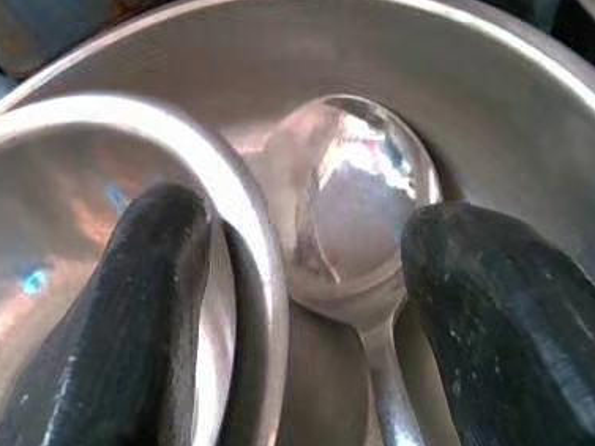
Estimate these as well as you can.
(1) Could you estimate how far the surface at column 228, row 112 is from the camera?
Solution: 16.5 cm
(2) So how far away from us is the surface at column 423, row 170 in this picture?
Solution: 13.6 cm
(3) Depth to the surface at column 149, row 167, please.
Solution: 13.2 cm
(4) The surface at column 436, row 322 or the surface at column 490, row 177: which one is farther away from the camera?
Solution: the surface at column 490, row 177
